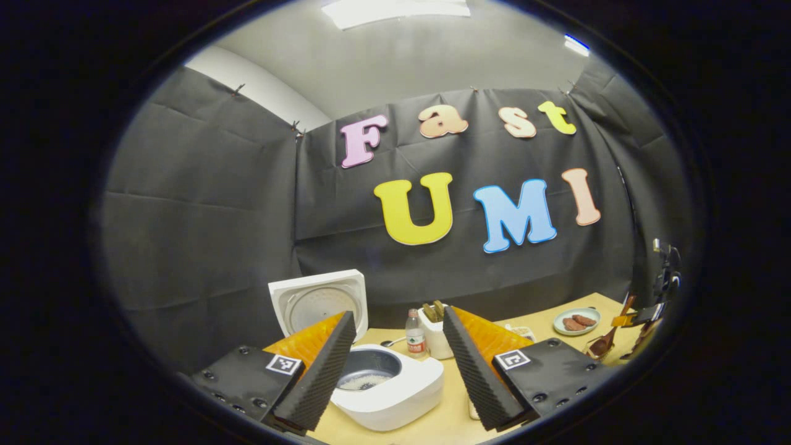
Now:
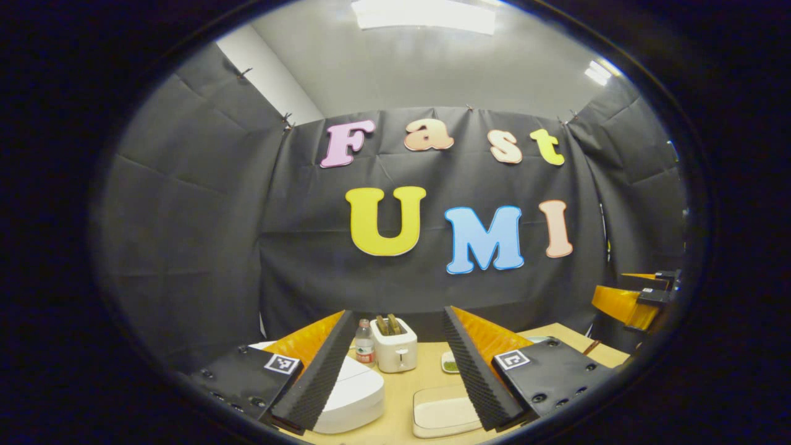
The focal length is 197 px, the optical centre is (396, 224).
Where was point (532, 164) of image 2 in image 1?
[547, 136]
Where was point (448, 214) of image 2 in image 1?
[477, 194]
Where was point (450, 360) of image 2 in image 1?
hidden
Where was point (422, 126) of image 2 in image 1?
[434, 113]
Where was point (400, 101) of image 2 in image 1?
[405, 92]
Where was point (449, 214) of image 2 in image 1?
[478, 194]
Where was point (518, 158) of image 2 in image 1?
[532, 132]
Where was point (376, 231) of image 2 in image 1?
[410, 221]
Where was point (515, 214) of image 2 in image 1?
[541, 186]
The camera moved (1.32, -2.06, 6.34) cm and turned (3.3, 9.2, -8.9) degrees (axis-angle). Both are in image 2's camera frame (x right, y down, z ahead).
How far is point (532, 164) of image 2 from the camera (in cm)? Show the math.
Same point in image 1: (547, 136)
Lens distortion: too large to triangulate
Estimated depth ≈ 79.5 cm
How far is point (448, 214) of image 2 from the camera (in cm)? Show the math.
Same point in image 1: (477, 194)
Lens distortion: small
With the camera's turn undone = (477, 194) rotated by (-3.3, -9.2, 8.9) degrees = (444, 217)
Disparity in x = 444 − 448 = -4 px, too small to triangulate
Estimated depth ≈ 79.4 cm
